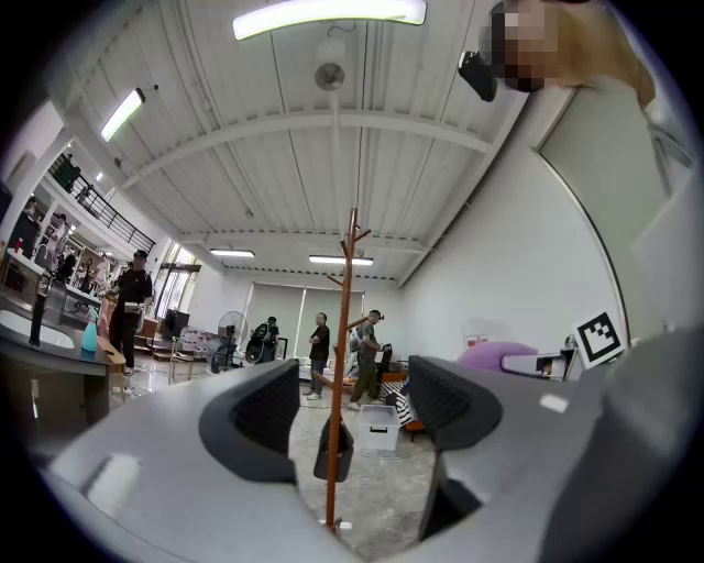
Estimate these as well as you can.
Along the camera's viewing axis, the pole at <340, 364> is 0.532 m out.
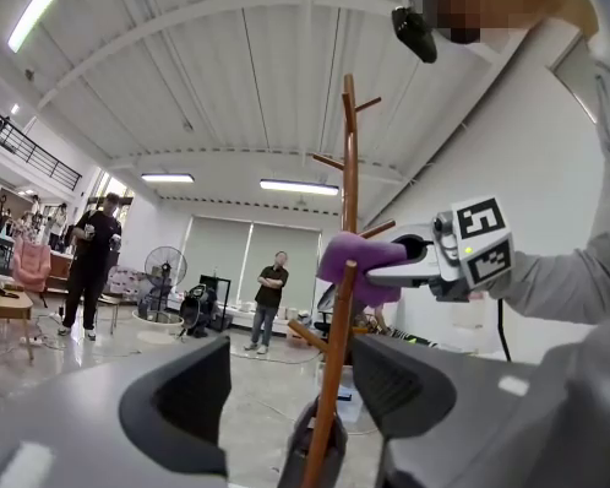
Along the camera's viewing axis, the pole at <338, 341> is 0.299 m out.
